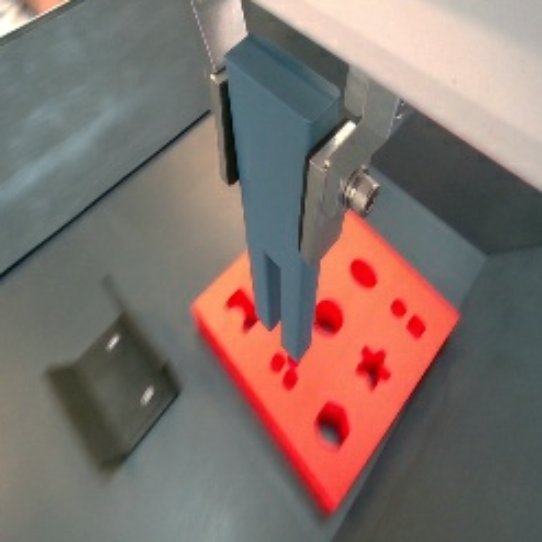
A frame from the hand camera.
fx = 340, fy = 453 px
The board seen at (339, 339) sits 15.8 in from the camera.
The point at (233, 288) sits 16.8 in from the camera.
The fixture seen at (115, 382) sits 16.5 in from the camera.
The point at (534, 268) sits 17.3 in from the camera.
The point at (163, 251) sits 20.1 in from the camera.
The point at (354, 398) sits 14.7 in from the camera.
